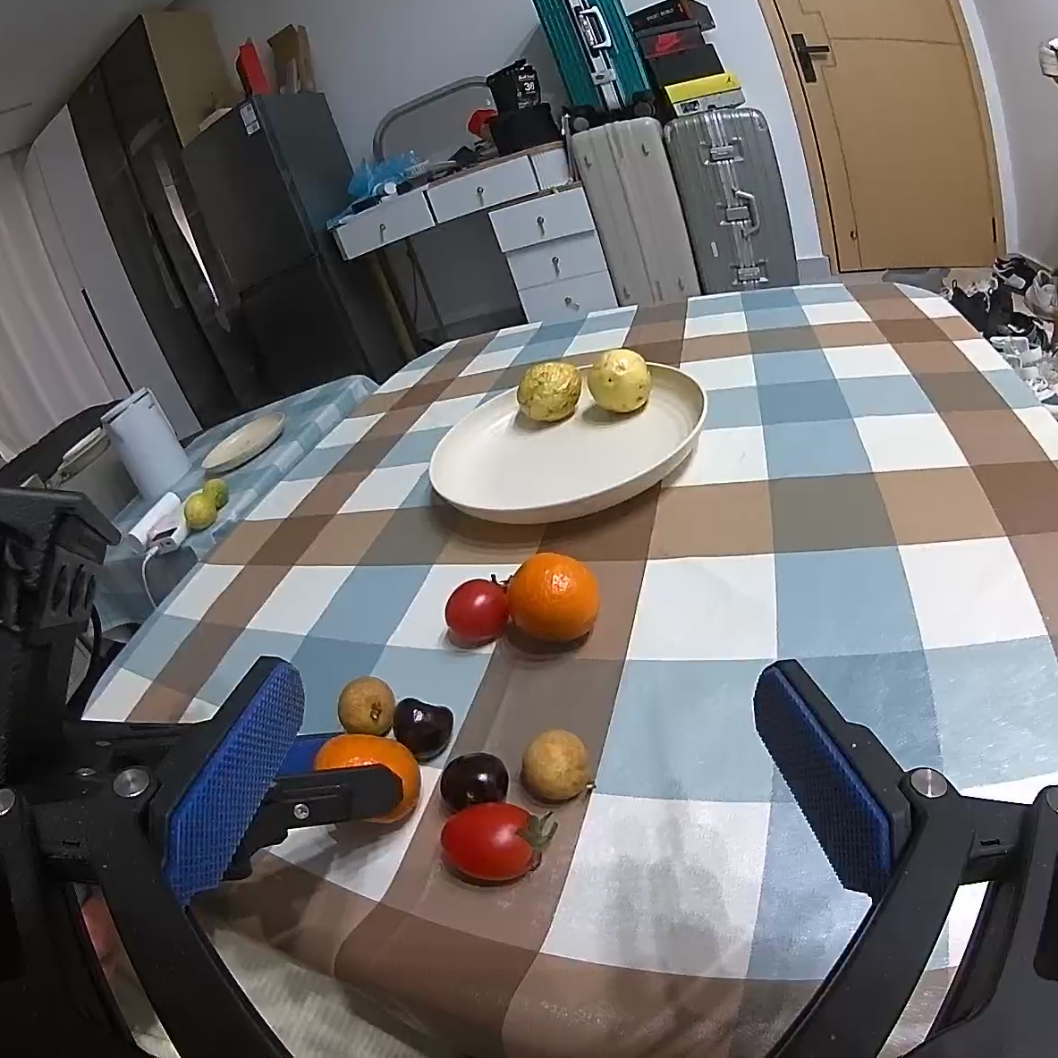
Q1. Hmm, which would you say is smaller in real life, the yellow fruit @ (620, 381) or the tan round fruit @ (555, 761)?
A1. The tan round fruit

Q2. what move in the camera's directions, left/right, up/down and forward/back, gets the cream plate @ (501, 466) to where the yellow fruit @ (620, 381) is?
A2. Right: 8.6 centimeters / up: 6.0 centimeters / back: 2.3 centimeters

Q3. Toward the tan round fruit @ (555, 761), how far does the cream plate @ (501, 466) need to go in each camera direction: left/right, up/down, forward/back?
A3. Right: 3.0 centimeters / down: 12.3 centimeters / back: 22.7 centimeters

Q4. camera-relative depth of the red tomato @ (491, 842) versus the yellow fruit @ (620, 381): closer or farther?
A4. Closer

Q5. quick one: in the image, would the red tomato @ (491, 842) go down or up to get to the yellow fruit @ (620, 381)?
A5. Up

